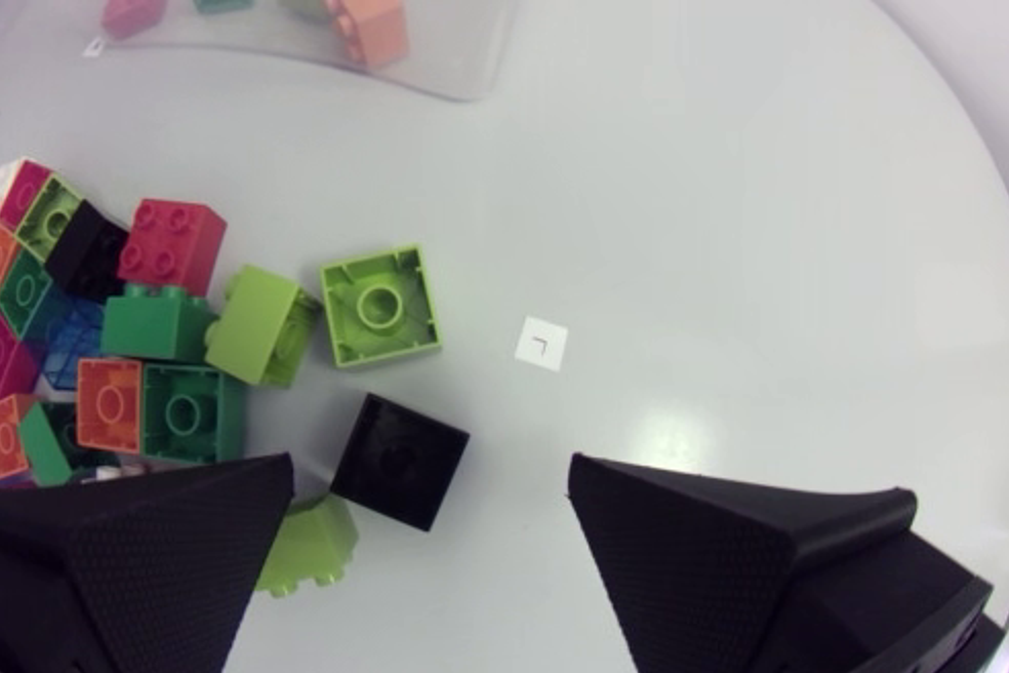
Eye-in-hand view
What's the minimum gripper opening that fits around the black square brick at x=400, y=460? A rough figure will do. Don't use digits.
three centimetres
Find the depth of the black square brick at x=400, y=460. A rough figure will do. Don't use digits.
thirteen centimetres
